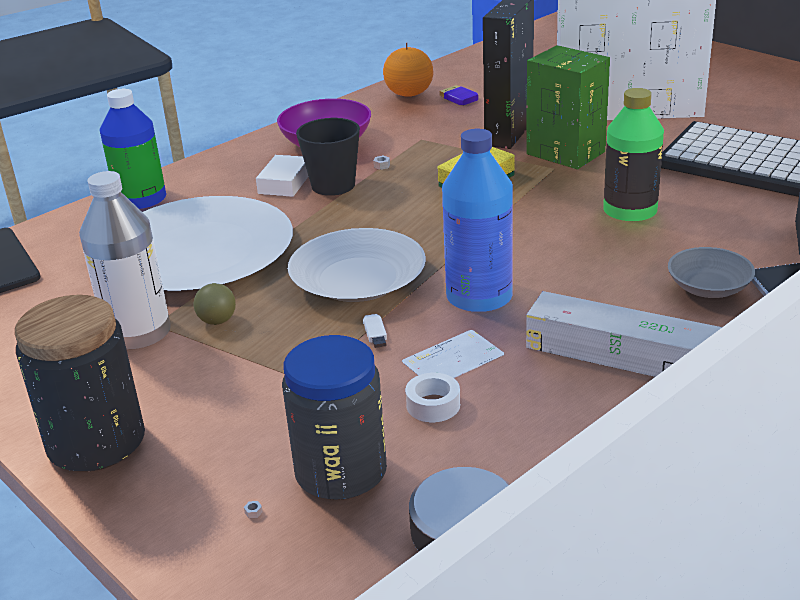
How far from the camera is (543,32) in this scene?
182.5cm

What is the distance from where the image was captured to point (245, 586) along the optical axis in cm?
82.1

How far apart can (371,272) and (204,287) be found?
0.613 feet

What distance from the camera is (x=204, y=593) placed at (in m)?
0.82

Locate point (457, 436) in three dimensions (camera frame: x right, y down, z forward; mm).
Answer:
(50, 120, 954)

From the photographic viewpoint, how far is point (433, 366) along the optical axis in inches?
41.04

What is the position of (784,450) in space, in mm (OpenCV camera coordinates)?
(313, 122, 884)

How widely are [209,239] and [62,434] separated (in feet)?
1.34

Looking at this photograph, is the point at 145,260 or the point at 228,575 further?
the point at 145,260

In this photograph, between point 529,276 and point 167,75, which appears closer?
point 529,276

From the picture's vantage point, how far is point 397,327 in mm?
1104

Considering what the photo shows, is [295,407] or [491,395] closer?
[295,407]

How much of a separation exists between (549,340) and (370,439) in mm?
251

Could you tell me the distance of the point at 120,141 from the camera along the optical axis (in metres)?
1.31

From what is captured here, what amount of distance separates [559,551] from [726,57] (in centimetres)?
121.1

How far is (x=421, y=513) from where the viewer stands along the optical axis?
2.710 ft

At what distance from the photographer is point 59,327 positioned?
892 mm
